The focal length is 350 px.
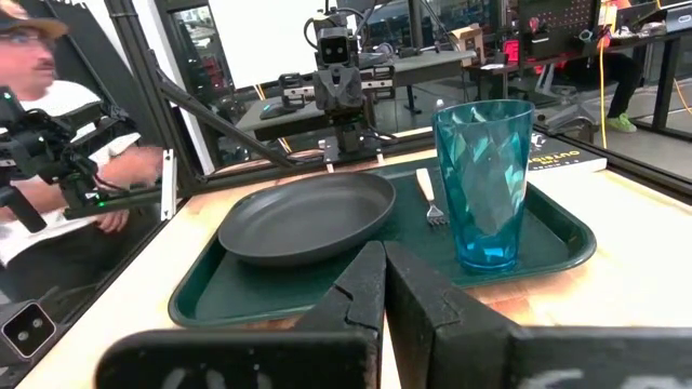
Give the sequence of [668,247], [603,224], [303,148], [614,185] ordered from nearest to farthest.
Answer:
[668,247]
[603,224]
[614,185]
[303,148]

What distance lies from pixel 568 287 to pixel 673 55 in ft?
10.86

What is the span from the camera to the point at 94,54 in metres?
2.59

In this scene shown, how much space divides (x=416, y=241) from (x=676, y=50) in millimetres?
3309

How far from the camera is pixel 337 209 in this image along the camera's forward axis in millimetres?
555

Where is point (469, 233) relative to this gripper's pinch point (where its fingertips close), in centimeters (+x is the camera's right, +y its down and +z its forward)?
(10.7, 2.0, 24.2)

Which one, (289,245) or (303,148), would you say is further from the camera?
(303,148)

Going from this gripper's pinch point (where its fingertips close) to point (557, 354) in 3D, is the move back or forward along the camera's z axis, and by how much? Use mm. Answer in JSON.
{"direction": "back", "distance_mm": 74}

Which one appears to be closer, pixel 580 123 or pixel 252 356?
pixel 252 356

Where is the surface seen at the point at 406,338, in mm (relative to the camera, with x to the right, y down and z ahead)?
(12, 32, 78)

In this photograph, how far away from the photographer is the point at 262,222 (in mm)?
554

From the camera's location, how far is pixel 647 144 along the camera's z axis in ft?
8.23

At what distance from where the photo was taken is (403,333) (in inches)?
3.11

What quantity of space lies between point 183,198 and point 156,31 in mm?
2991

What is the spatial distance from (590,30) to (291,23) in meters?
1.98

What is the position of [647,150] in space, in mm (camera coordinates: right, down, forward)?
(2049, -310, 2419)

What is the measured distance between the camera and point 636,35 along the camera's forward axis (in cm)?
219.4

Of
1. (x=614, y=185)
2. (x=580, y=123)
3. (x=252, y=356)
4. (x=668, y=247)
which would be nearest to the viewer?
(x=252, y=356)

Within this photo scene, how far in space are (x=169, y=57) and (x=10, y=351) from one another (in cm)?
336.8

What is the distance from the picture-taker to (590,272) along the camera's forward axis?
33.5cm

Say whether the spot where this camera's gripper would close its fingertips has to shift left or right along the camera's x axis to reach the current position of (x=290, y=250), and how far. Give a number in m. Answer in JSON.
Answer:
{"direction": "left", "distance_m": 0.091}

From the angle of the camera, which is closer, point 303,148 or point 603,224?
point 603,224

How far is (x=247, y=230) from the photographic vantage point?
52.6 cm

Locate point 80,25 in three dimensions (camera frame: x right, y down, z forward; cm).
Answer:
(-197.2, -123.9, 254.2)

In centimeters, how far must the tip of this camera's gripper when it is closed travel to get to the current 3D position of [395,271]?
2.5

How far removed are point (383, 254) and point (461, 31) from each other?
286.2 cm

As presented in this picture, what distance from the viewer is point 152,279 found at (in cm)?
47.3
